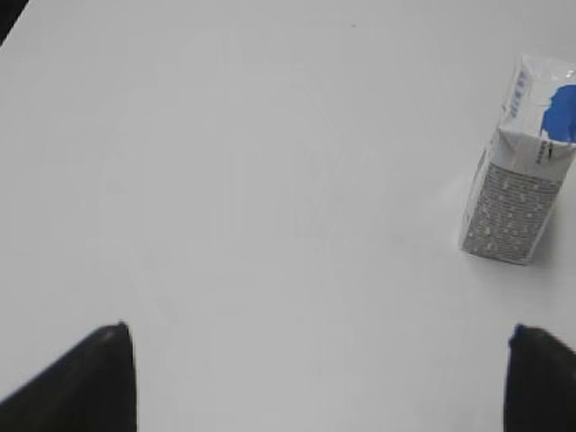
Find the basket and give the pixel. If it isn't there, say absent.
absent

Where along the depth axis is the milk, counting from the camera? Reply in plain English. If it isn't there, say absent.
Approximately 33.2 cm.

